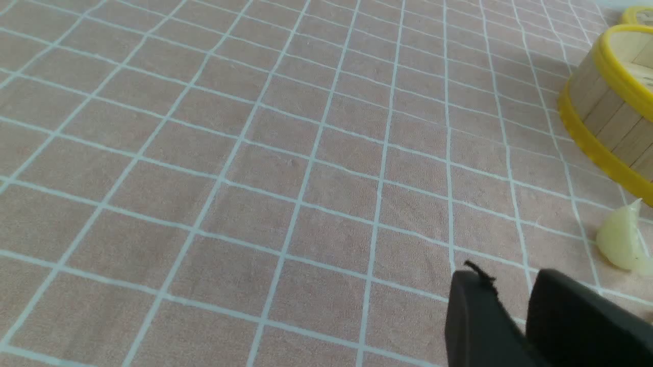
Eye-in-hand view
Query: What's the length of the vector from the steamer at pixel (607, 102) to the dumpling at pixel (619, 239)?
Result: 12.5 centimetres
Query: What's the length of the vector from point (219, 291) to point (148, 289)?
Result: 3.1 centimetres
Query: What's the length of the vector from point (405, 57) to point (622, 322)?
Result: 39.0 centimetres
